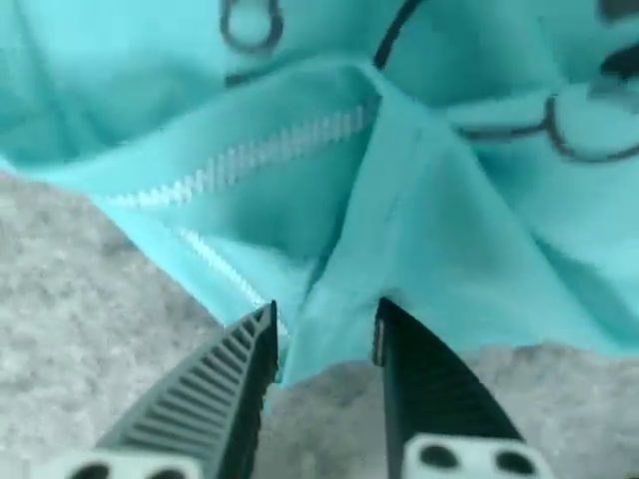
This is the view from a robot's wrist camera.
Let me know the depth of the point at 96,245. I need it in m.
Roughly 0.138 m
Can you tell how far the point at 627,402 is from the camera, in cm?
Roughly 17.3 cm
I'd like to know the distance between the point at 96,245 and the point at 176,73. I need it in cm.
Roughly 5.7 cm
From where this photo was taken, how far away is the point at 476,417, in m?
Roughly 0.086 m
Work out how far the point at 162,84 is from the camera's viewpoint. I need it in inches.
Roughly 4.9 in
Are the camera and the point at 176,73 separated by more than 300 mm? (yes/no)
No
